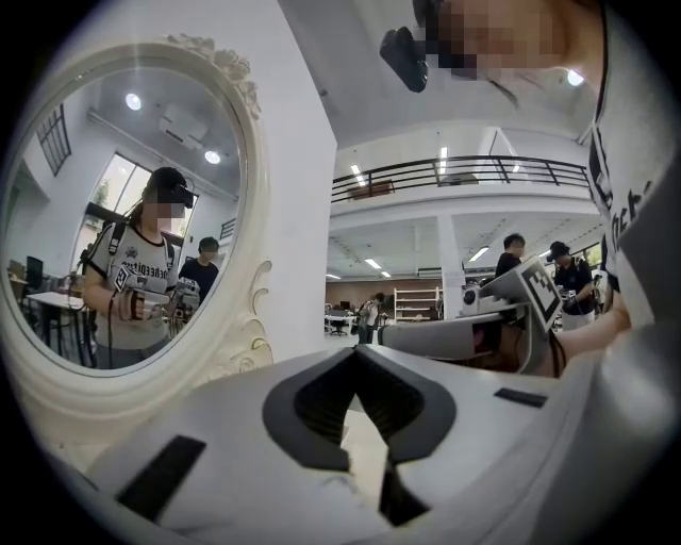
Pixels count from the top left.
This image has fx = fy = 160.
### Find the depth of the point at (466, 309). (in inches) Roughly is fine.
About 6 in.

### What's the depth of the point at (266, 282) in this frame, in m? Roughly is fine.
That's 0.35 m.

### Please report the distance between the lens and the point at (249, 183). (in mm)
Its depth is about 289 mm.

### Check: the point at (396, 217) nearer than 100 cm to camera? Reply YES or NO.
NO

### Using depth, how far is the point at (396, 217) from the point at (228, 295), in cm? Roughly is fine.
It's about 290 cm.

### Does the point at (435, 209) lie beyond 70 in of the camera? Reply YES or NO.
YES

